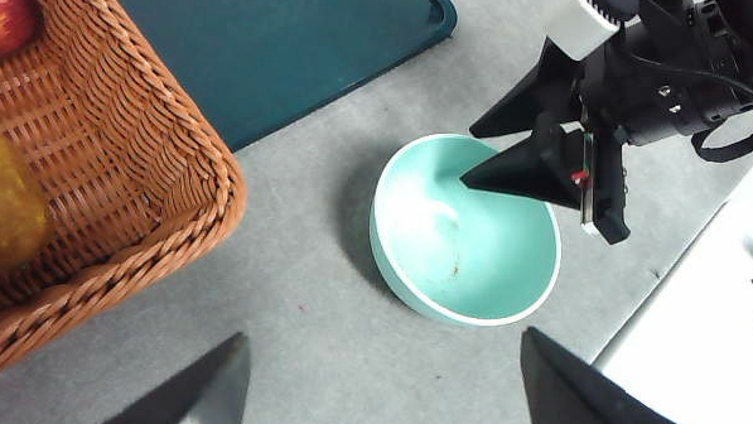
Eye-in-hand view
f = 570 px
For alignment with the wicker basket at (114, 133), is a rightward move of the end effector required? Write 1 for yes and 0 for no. 0
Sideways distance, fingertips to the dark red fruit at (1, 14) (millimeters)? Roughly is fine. Left 192 mm
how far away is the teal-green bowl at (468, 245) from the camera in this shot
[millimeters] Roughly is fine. 396 mm
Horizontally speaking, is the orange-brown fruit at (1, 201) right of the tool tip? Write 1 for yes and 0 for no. 0
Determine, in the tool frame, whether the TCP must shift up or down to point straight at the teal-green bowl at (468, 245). Down
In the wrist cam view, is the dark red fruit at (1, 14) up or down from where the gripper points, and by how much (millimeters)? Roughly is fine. Up 62 mm
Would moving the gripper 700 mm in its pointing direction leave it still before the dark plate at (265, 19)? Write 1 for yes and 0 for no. 0
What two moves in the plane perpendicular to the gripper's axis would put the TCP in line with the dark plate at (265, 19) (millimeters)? Left 88 mm / up 54 mm
